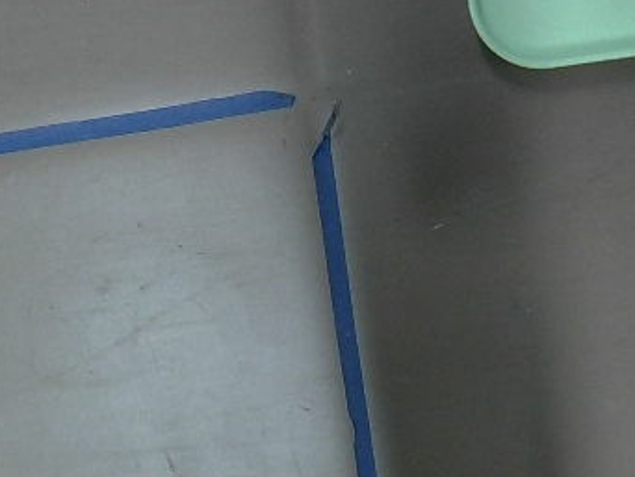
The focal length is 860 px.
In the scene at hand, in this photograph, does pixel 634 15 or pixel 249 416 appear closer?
pixel 634 15

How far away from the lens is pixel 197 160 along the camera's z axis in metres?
0.438

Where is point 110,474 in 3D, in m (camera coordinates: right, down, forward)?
(-0.113, 0.129, 0.458)

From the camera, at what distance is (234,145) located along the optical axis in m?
0.436

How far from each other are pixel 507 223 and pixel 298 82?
0.126 m

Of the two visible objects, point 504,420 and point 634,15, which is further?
point 504,420

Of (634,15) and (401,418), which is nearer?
(634,15)

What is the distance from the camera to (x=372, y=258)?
443 mm

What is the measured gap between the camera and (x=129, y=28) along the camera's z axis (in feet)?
1.412

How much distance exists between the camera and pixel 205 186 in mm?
439

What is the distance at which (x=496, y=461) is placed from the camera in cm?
45.5

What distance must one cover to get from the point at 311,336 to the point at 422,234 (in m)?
0.078

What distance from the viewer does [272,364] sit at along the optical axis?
1.476ft

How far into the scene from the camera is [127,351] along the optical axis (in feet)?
1.475

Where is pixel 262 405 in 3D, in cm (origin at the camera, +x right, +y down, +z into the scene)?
(-2.9, 8.9, 45.3)

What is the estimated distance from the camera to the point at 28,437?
45.6 cm

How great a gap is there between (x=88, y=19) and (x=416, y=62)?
16.2 centimetres

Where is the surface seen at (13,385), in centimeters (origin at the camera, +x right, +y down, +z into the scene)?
(-16.3, 7.8, 45.3)

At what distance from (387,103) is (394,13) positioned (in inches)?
1.64

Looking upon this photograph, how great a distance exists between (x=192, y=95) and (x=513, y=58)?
156 mm

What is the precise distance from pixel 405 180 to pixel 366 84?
0.051m
